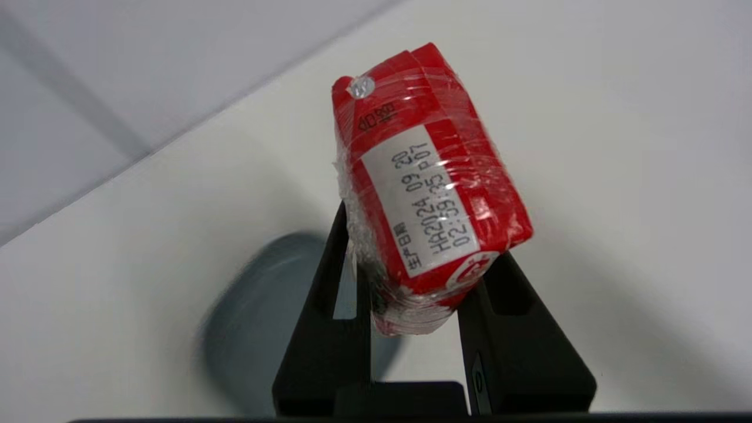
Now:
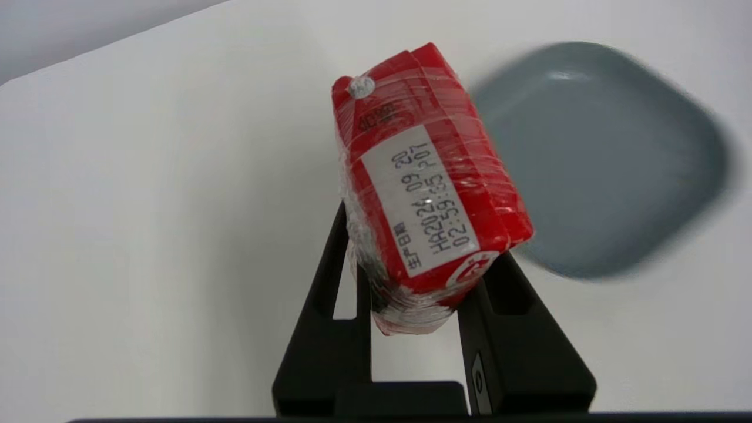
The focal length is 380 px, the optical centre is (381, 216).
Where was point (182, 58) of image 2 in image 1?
[20, 285]
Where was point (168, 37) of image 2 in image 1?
[6, 266]
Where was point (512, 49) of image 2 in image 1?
[302, 225]
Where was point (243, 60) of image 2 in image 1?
[80, 277]
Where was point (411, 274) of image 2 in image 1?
on the gripper
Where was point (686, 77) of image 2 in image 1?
hidden
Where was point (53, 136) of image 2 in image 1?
out of view
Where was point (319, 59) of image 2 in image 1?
[147, 264]
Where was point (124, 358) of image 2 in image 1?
out of view
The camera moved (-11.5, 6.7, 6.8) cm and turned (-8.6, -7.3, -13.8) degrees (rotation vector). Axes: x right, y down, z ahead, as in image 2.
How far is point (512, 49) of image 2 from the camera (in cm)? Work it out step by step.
Same point in image 1: (302, 225)
Lens distortion: small
Corrected for the turn = (302, 225) rotated by (8.6, 7.3, 13.8) degrees = (357, 155)
Parallax in x = 357 - 512 = -155 px
Pixels from centre = 357 - 381 = -24 px
Depth = (focal length * move right - pixels from centre * move ahead) / parallax = (380 * (-11.5) - (-24) * 6.8) / (-155) = (-4370 - (-163.2)) / (-155) = -4206.8 / (-155) = 27.1 cm
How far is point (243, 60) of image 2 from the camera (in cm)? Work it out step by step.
Same point in image 1: (80, 277)
Lens distortion: small
Corrected for the turn = (80, 277) rotated by (8.6, 7.3, 13.8) degrees = (153, 156)
Parallax in y = 156 - 60 = 96 px
Pixels from centre = 156 - 216 = -60 px
Depth = (focal length * move down - pixels from centre * move ahead) / parallax = (380 * 6.7 - (-60) * 6.8) / 96 = (2546 - (-408)) / 96 = 2954 / 96 = 30.8 cm
